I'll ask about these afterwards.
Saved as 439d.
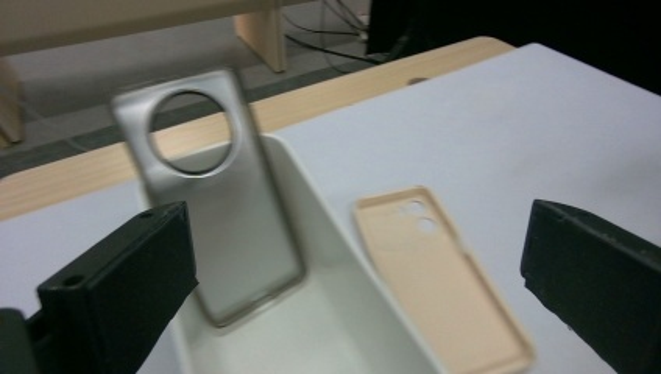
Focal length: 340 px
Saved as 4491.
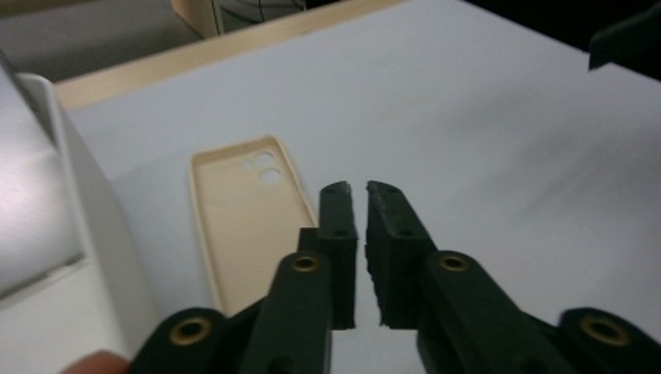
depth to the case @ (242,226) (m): 0.253
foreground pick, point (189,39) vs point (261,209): point (261,209)
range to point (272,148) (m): 0.307
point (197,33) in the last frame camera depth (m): 1.845
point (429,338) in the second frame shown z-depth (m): 0.070
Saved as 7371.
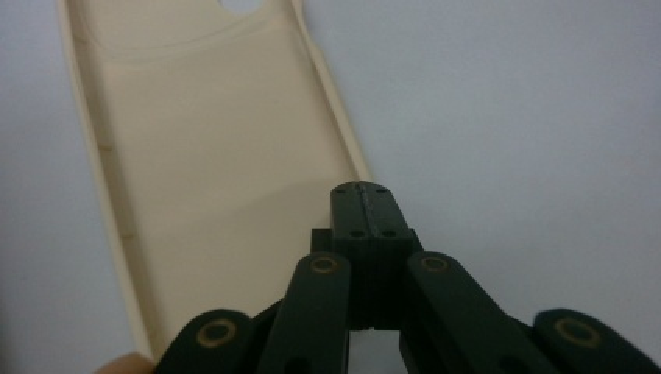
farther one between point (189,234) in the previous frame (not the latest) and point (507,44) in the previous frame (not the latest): point (507,44) in the previous frame (not the latest)
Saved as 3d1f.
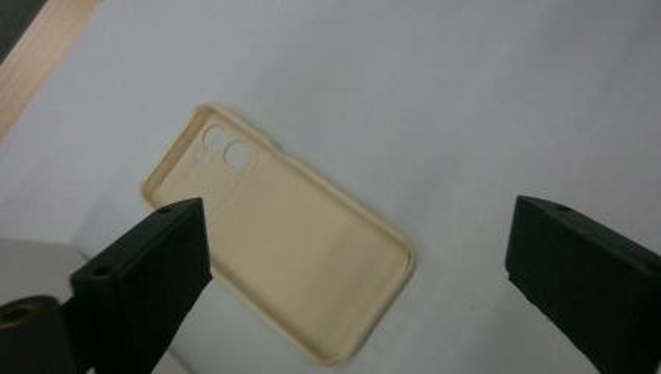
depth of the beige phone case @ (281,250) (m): 0.202
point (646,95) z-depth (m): 0.175
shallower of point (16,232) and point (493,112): point (493,112)
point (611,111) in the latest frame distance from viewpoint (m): 0.177
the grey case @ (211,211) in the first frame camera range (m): 0.228
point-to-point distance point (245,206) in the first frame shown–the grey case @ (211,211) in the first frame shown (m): 0.023
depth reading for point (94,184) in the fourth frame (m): 0.246
